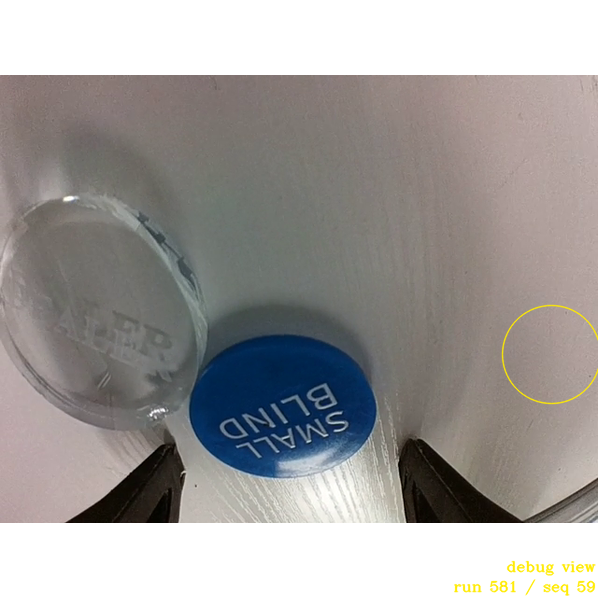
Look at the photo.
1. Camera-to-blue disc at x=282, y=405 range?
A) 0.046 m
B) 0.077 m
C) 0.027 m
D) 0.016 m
B) 0.077 m
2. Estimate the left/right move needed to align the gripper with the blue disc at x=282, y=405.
left: 0.002 m
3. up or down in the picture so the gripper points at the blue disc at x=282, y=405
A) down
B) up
B) up
